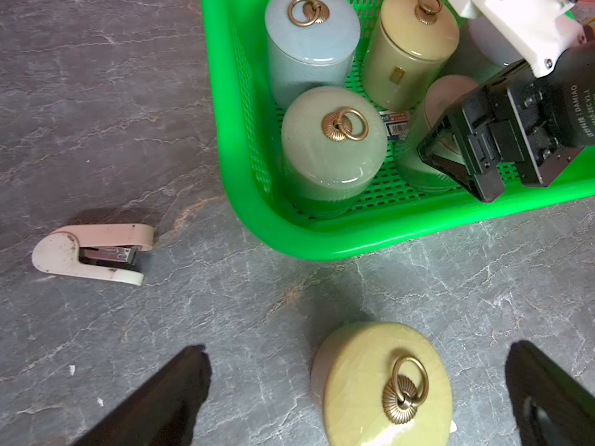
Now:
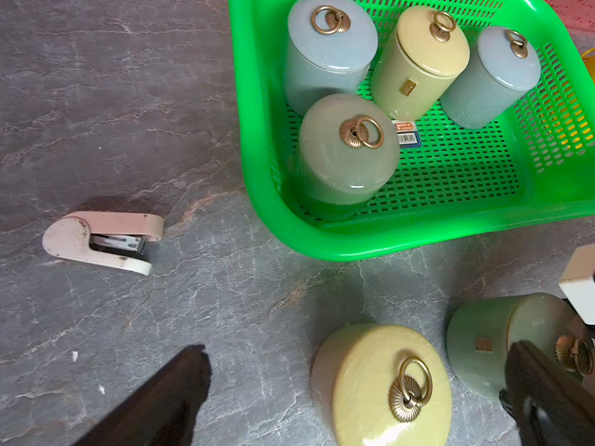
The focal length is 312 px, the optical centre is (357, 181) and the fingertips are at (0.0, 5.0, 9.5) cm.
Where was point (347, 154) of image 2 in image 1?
[331, 148]
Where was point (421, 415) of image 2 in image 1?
[417, 415]
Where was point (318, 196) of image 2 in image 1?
[307, 193]
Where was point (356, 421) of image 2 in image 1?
[349, 425]
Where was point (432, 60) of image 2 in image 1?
[418, 44]
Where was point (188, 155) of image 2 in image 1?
[176, 161]
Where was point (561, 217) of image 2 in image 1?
[568, 198]
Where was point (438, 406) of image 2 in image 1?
[437, 405]
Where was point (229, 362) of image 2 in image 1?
[226, 367]
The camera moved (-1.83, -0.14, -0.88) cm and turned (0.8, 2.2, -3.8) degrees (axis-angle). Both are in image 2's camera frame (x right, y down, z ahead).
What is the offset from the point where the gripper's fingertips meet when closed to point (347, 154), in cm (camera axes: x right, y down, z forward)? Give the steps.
Same point in image 1: (331, 148)
Lens distortion: small
Without the rotation = (331, 148) rotated by (-0.8, -2.2, 3.8) degrees = (321, 150)
Disparity in x = 321 − 347 = -26 px
Pixels from centre = 321 − 357 = -36 px
Depth = (focal length × move right − pixels from centre × move ahead) ÷ disparity = (312 × (-1.83) − (-36) × (-0.88)) ÷ (-26) = (-570.96 − 31.68) ÷ (-26) = -602.64 ÷ (-26) = 23.2 cm
Right of the camera = (x − centre x) × depth ÷ focal length = (347 − 357) × 23.2 ÷ 312 = -0.7 cm
Down from the camera = (y − centre y) × depth ÷ focal length = (154 − 181) × 23.2 ÷ 312 = -2.0 cm
Offset = (right, down, depth) − fingertips = (-0.7, -2.0, 23.2) − (0.0, 5.0, 9.5) = (-0.7, -7.0, 13.7) cm
Is that point where the fingertips would close? no
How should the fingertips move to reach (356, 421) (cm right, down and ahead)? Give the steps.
Same point in image 1: (349, 425)
Lens distortion: small
Without the rotation = (349, 425) rotated by (-0.8, -2.2, 3.8) degrees = (320, 431)
Disparity in x = 320 − 356 = -36 px
Pixels from centre = 320 − 357 = -37 px
Depth = (focal length × move right − pixels from centre × move ahead) ÷ disparity = (312 × (-1.83) − (-37) × (-0.88)) ÷ (-36) = (-570.96 − 32.56) ÷ (-36) = -603.52 ÷ (-36) = 16.8 cm
Right of the camera ≈ 0.0 cm
Down from the camera ≈ 12.1 cm
Offset = (right, down, depth) − fingertips = (0.0, 12.1, 16.8) − (0.0, 5.0, 9.5) = (0.0, 7.1, 7.3) cm
Is that point where the fingertips would close? no
